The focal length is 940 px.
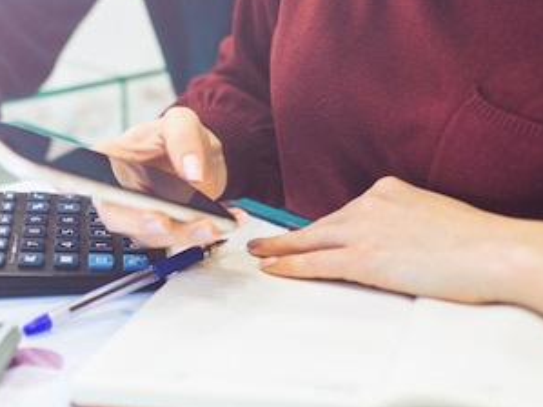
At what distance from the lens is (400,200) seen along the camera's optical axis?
60 cm

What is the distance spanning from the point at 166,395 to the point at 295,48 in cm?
42

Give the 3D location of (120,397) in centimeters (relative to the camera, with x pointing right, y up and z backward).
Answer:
(-7, -9, -42)

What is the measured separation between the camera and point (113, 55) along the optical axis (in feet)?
5.38

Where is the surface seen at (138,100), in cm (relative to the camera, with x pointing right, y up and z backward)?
(-15, 12, -106)

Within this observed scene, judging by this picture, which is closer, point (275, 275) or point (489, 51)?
point (275, 275)

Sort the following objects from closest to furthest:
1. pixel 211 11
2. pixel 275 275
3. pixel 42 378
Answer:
pixel 42 378 < pixel 275 275 < pixel 211 11

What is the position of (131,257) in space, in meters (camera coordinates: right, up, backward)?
(-0.09, -0.03, -0.59)

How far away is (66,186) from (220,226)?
10cm

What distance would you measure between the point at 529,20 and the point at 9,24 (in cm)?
63

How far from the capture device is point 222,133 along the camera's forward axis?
2.60 feet

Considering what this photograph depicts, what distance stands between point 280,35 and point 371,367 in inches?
16.5

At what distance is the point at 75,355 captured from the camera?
49 centimetres

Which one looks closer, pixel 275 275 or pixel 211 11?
pixel 275 275

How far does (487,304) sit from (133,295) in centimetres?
21

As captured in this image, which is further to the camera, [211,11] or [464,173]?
[211,11]

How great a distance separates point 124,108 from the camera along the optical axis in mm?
1000

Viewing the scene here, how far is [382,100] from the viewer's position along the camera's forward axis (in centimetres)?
73

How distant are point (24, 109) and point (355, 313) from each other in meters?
0.57

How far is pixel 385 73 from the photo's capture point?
0.73 m

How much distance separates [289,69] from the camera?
2.54 ft

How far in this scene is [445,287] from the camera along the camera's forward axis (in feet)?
1.72

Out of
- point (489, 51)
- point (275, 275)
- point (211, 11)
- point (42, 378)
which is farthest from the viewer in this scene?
point (211, 11)
